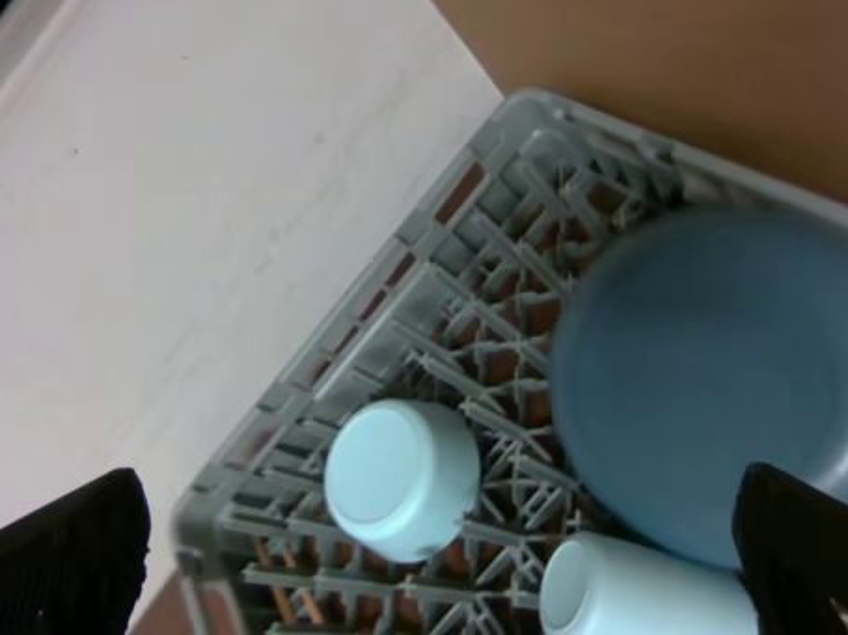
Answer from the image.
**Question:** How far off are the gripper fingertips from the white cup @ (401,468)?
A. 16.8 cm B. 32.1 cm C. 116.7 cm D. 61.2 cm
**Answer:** B

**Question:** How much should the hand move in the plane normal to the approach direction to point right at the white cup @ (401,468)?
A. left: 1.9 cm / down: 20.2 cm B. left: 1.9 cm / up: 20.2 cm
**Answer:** A

